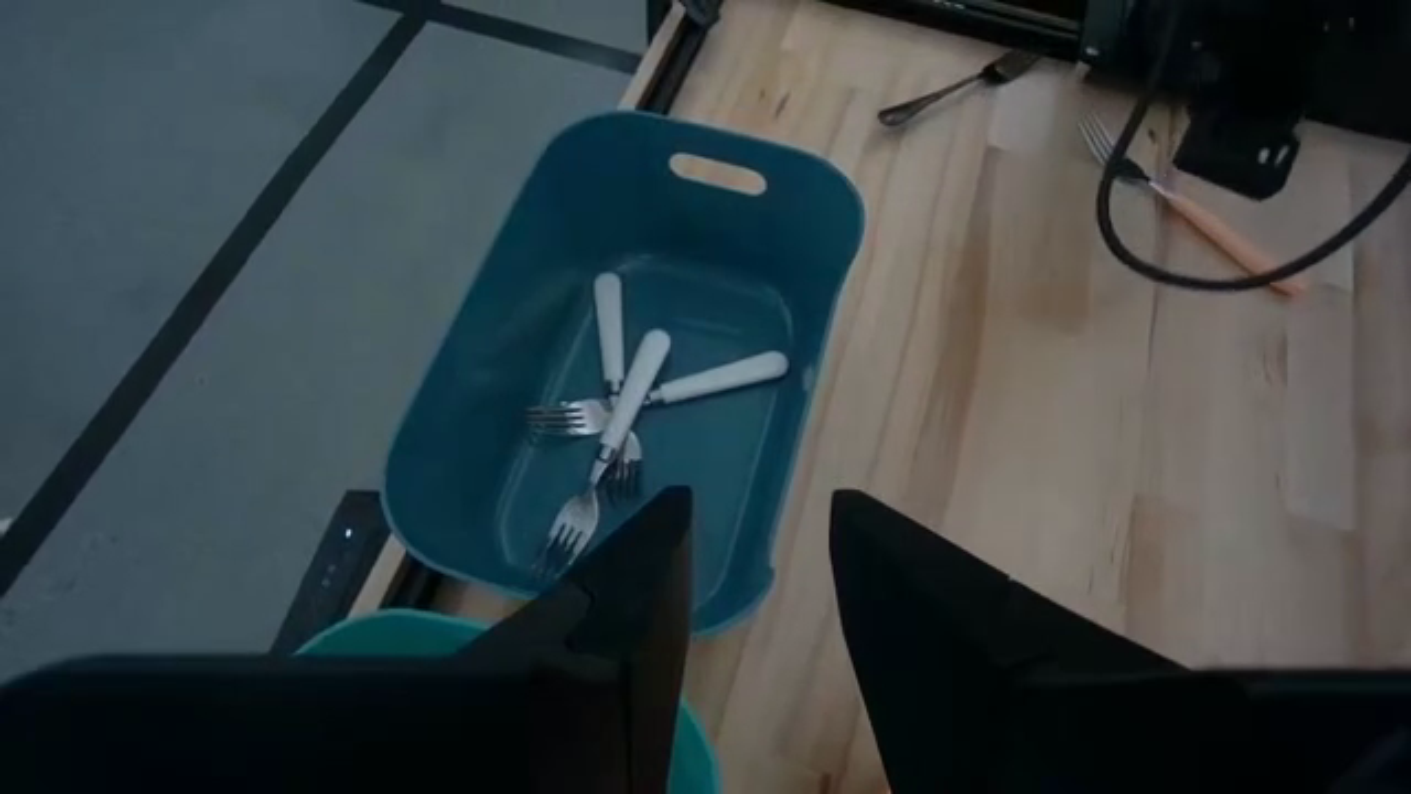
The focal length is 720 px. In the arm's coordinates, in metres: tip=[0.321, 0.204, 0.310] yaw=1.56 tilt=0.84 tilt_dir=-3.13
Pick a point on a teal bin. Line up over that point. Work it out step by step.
Teal bin: pixel (400, 631)
Spot straight below the gripper: (746, 712)
Offset right in the picture ≈ -0.148 m
Offset up in the picture ≈ 0.022 m
Picture right, in the arm's axes = (cos(yaw), sin(yaw)) = (cos(1.56), sin(1.56)) = (0.011, 1.000)
Picture up, in the arm's axes = (-sin(yaw), cos(yaw)) = (-1.000, 0.011)
Move = offset right × picture right + offset up × picture up = -0.148 × (0.011, 1.000) + 0.022 × (-1.000, 0.011) = (-0.024, -0.148) m
Goal = tip + move = (0.321, 0.204) + (-0.024, -0.148) = (0.297, 0.056) m
Distance to move = √((-0.024)² + (-0.148)²) = 0.150 m
Lined up to begin with (within 0.02 m)? 0.150 ≥ 0.02, so no
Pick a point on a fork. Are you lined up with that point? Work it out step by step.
Fork: pixel (576, 521)
Spot straight below the gripper: (746, 712)
Offset right in the picture ≈ -0.099 m
Offset up in the picture ≈ 0.104 m
Picture right, in the arm's axes = (cos(yaw), sin(yaw)) = (cos(1.56), sin(1.56)) = (0.011, 1.000)
Picture up, in the arm's axes = (-sin(yaw), cos(yaw)) = (-1.000, 0.011)
Move = offset right × picture right + offset up × picture up = -0.099 × (0.011, 1.000) + 0.104 × (-1.000, 0.011) = (-0.105, -0.098) m
Goal = tip + move = (0.321, 0.204) + (-0.105, -0.098) = (0.216, 0.106) m
Distance to move = √((-0.105)² + (-0.098)²) = 0.144 m
Lined up (within 0.02 m)? 0.144 ≥ 0.02, so no
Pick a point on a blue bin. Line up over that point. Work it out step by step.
Blue bin: pixel (728, 256)
Spot straight below the gripper: (746, 712)
Offset right in the picture ≈ -0.005 m
Offset up in the picture ≈ 0.288 m
Picture right, in the arm's axes = (cos(yaw), sin(yaw)) = (cos(1.56), sin(1.56)) = (0.011, 1.000)
Picture up, in the arm's axes = (-sin(yaw), cos(yaw)) = (-1.000, 0.011)
Move = offset right × picture right + offset up × picture up = -0.005 × (0.011, 1.000) + 0.288 × (-1.000, 0.011) = (-0.288, -0.002) m
Goal = tip + move = (0.321, 0.204) + (-0.288, -0.002) = (0.033, 0.202) m
Distance to move = √((-0.288)² + (-0.002)²) = 0.288 m
Lined up to begin with (within 0.02 m)? 0.288 ≥ 0.02, so no
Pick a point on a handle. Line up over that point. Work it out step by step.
Handle: pixel (761, 367)
Spot straight below the gripper: (746, 712)
Offset right in the picture ≈ 0.015 m
Offset up in the picture ≈ 0.205 m
Picture right, in the arm's axes = (cos(yaw), sin(yaw)) = (cos(1.56), sin(1.56)) = (0.011, 1.000)
Picture up, in the arm's axes = (-sin(yaw), cos(yaw)) = (-1.000, 0.011)
Move = offset right × picture right + offset up × picture up = 0.015 × (0.011, 1.000) + 0.205 × (-1.000, 0.011) = (-0.205, 0.017) m
Goal = tip + move = (0.321, 0.204) + (-0.205, 0.017) = (0.116, 0.221) m
Distance to move = √((-0.205)² + 0.017²) = 0.206 m
Lined up to begin with (within 0.02 m)? 0.206 ≥ 0.02, so no
